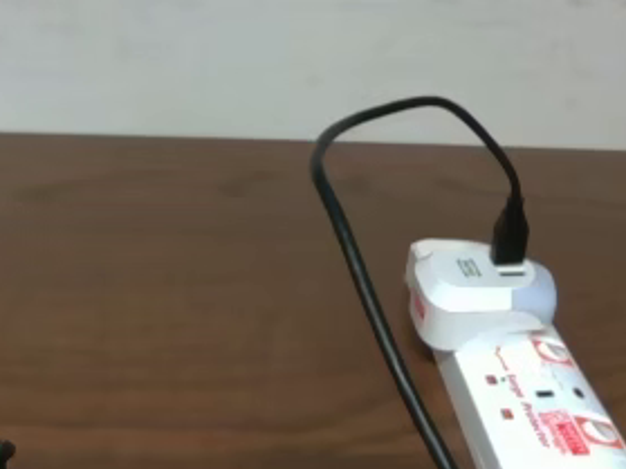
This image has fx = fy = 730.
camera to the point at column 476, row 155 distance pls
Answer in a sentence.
Along the camera's viewing axis, the point at column 476, row 155 is 61.1 centimeters out.
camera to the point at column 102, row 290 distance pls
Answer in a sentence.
Along the camera's viewing axis, the point at column 102, row 290 is 41.9 centimeters out.
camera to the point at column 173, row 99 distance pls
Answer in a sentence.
Along the camera's viewing axis, the point at column 173, row 99 is 60.9 centimeters out.
